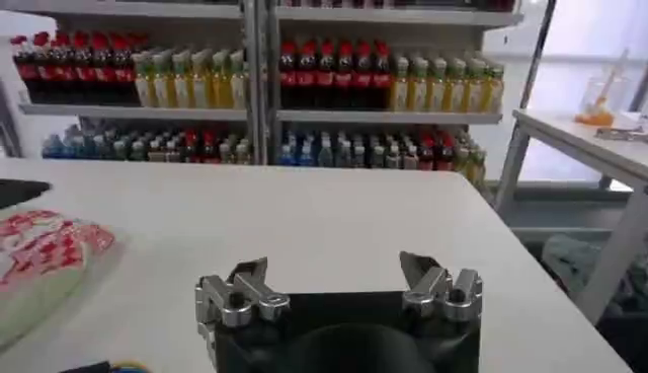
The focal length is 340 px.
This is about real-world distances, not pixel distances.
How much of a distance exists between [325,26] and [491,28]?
702 mm

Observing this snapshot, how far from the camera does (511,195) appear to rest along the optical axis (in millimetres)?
1256

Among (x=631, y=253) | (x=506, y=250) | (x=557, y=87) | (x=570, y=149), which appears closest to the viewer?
(x=506, y=250)

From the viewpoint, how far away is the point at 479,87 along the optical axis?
50.12 inches

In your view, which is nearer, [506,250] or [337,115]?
[506,250]

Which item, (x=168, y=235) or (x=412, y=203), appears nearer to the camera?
(x=168, y=235)

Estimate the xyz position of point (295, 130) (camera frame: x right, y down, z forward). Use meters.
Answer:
(-0.152, -0.289, 1.551)

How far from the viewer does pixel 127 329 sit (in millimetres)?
304

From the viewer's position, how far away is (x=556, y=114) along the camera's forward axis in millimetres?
1152

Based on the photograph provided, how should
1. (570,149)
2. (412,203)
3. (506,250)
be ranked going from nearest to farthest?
(506,250)
(412,203)
(570,149)

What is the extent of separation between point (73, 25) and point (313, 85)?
1.135 metres

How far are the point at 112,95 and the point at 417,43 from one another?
1.301 meters

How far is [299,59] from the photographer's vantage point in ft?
4.126

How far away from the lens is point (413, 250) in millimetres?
430

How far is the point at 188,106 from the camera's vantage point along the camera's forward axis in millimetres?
1306

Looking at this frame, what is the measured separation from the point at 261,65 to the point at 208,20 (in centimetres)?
50.7

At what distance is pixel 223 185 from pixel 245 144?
34.70 inches

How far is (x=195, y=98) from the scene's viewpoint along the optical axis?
129.8 centimetres

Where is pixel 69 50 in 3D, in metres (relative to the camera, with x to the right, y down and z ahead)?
(-0.960, -0.529, 1.231)

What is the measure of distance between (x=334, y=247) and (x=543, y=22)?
1180 millimetres

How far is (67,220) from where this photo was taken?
40.6 centimetres

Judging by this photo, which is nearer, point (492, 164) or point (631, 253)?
point (631, 253)

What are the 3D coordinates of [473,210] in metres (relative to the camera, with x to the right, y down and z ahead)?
(0.230, 0.027, 0.529)
